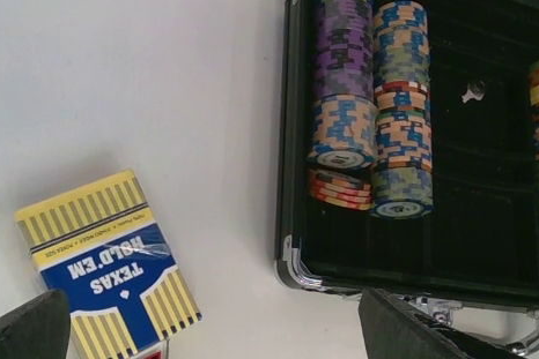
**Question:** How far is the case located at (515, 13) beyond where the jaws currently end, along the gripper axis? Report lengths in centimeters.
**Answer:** Approximately 28.4cm.

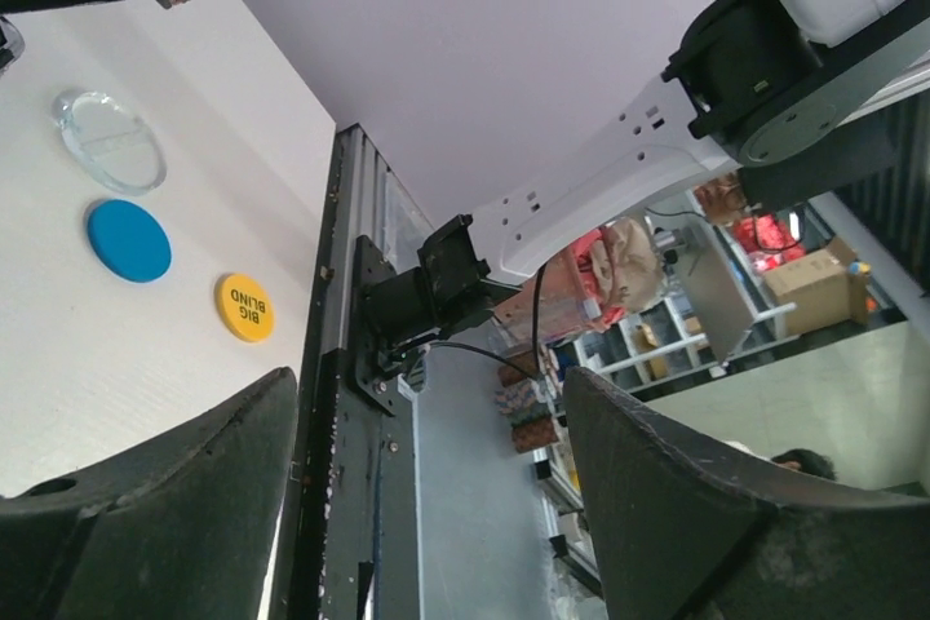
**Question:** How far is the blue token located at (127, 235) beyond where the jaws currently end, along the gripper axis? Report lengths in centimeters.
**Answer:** Approximately 15.4cm.

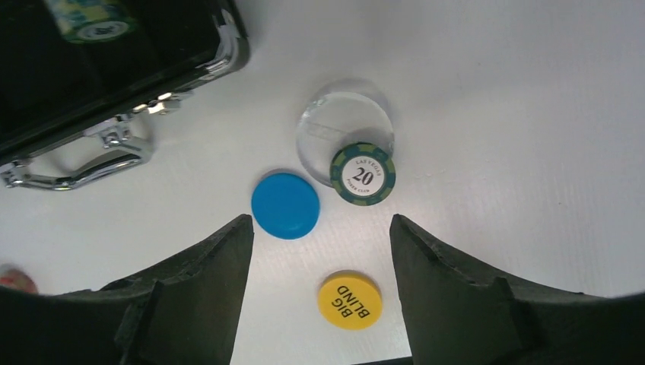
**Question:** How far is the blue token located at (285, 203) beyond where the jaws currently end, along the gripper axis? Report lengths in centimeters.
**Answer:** Approximately 5.4cm.

